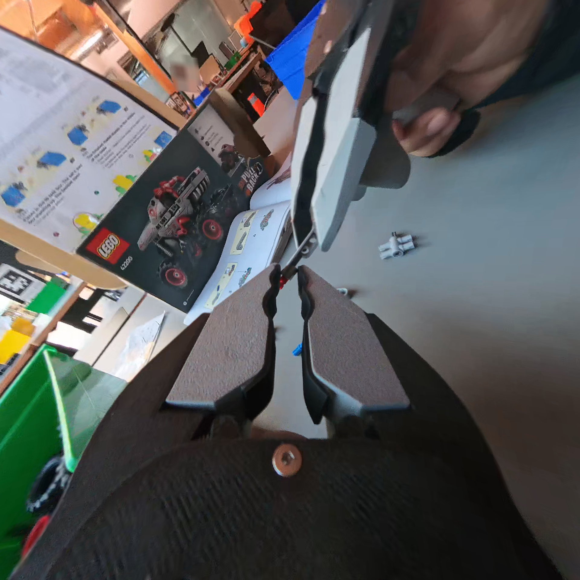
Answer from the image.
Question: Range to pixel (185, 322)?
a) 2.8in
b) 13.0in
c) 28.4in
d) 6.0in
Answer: b)

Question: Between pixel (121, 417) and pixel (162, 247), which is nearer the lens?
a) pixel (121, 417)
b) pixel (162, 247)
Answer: a)

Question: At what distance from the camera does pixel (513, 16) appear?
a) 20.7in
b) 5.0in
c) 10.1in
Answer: b)

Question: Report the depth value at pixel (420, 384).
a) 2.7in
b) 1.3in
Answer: a)

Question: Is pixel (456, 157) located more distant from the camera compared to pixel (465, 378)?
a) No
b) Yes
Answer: b)

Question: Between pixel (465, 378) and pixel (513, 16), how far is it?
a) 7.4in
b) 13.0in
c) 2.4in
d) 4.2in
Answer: a)

